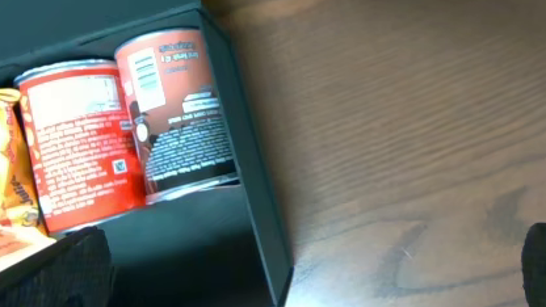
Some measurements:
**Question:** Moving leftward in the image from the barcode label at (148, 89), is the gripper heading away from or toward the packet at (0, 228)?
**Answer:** toward

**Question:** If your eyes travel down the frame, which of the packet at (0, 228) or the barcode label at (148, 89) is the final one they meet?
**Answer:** the packet

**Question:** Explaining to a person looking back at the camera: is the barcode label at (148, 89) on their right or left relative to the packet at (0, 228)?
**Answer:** left

